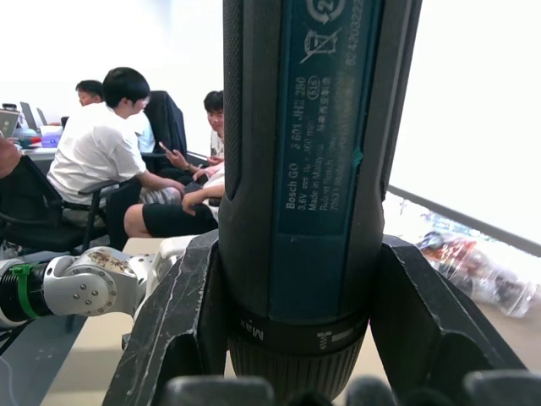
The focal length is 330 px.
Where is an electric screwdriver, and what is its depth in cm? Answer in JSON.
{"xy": [308, 154], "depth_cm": 5.9}
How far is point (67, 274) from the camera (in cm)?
31.6
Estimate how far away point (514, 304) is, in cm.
50.9
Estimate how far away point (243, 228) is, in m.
0.067
